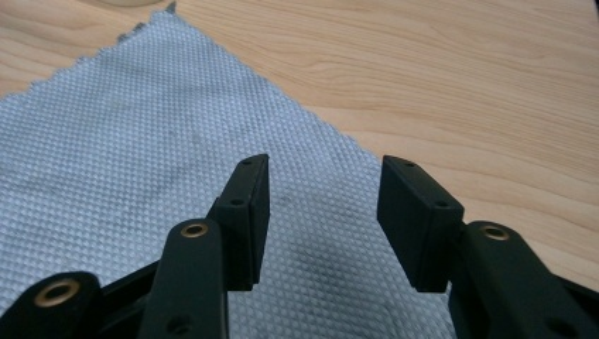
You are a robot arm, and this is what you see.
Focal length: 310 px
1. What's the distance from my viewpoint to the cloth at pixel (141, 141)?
I'd say 15.1 cm.
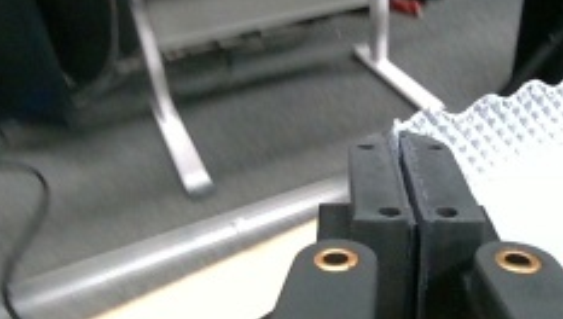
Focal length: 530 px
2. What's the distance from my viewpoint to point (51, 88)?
I'd say 138.3 cm.
